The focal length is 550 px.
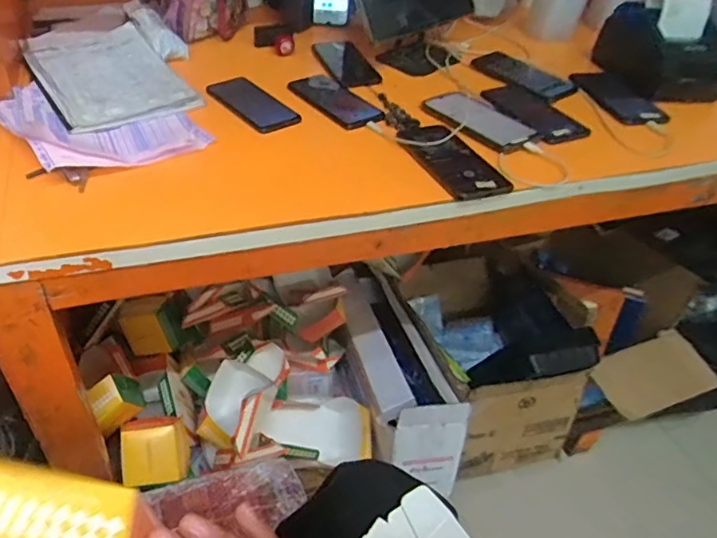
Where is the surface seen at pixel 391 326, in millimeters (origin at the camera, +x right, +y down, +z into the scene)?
(60, 116, 1159)

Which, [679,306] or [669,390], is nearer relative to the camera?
[669,390]

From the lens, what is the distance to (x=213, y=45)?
39.22 inches

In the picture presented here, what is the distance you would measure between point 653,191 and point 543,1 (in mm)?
508

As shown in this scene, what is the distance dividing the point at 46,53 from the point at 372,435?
35.16 inches

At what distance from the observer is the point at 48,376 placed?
0.652 meters

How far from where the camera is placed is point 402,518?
434mm

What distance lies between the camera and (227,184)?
727 mm

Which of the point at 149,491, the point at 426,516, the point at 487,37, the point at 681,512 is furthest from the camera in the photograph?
the point at 681,512

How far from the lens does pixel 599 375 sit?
1.157 m

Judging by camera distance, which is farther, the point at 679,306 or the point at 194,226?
the point at 679,306

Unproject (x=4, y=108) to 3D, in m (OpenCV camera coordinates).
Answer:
(-0.518, -0.236, 0.731)

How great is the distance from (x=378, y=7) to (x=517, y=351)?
0.788 meters

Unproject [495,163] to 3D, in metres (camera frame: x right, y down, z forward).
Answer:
(0.172, -0.139, 0.765)

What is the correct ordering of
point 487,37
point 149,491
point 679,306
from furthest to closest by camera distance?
point 679,306, point 487,37, point 149,491

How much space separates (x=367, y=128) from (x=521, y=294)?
63.5cm

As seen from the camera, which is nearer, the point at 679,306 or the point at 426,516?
the point at 426,516

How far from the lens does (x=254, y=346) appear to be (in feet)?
3.441

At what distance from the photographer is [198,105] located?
813mm

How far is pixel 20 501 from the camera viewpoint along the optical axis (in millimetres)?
206

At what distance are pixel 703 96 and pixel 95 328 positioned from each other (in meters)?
1.098

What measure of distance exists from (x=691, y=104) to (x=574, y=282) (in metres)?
0.445

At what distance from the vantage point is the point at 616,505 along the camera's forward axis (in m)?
1.391
